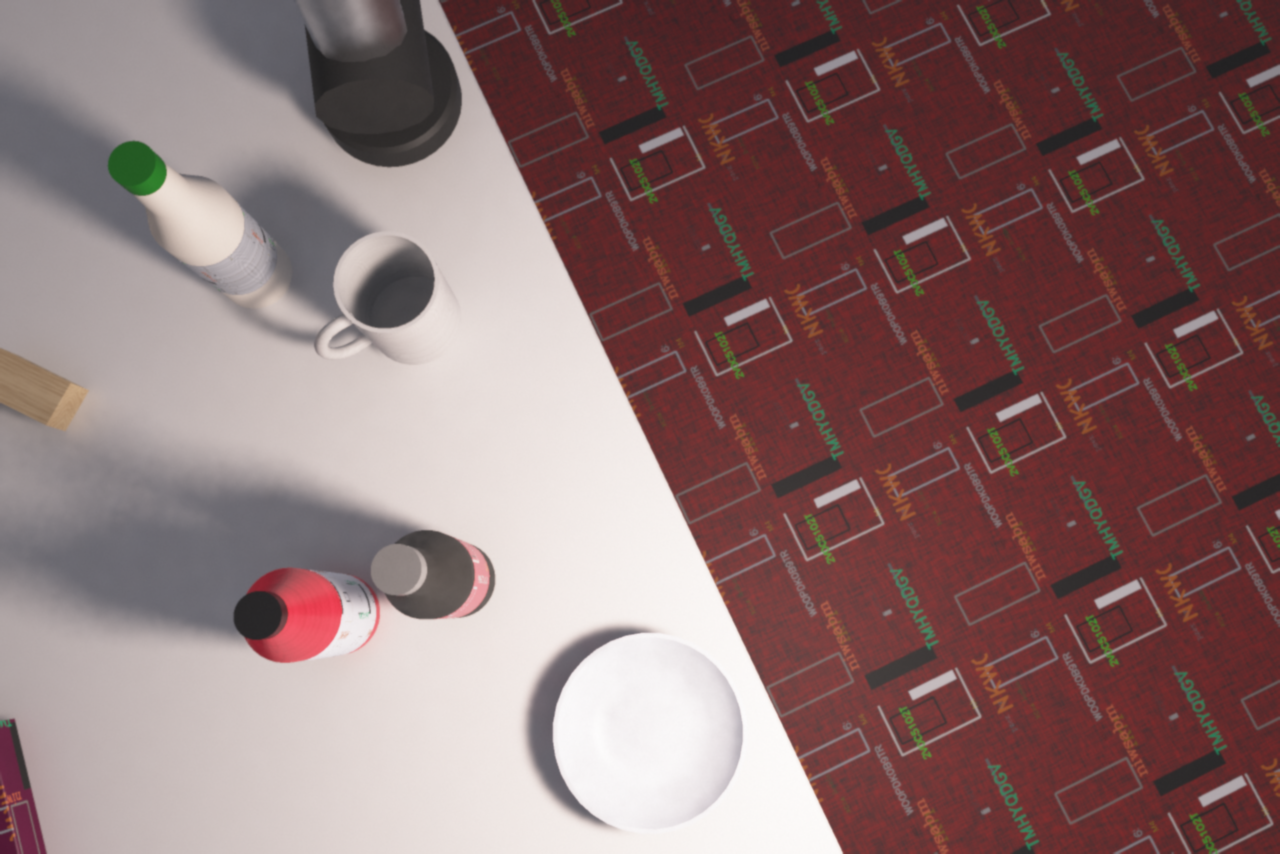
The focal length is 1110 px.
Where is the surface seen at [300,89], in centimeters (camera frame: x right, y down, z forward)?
(-29.1, -28.9, 94.9)

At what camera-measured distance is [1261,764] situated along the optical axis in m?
1.45

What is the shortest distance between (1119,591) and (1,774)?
4.268ft

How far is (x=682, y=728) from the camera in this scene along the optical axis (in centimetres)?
86.0

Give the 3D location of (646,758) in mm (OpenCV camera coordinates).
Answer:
(5, 256, 856)

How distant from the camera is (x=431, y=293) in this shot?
0.92m

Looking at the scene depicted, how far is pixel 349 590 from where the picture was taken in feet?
2.63

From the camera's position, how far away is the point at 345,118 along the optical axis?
856 mm

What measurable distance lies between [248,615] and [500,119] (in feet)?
3.50

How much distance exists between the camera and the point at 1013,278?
155.8cm

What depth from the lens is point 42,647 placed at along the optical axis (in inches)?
34.31

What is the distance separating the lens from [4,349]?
890 millimetres

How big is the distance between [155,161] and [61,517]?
347 millimetres

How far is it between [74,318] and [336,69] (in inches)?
12.50

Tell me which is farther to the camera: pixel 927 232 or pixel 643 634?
pixel 927 232

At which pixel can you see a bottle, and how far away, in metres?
[307,615], 0.720 metres

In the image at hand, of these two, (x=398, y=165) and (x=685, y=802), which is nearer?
(x=685, y=802)
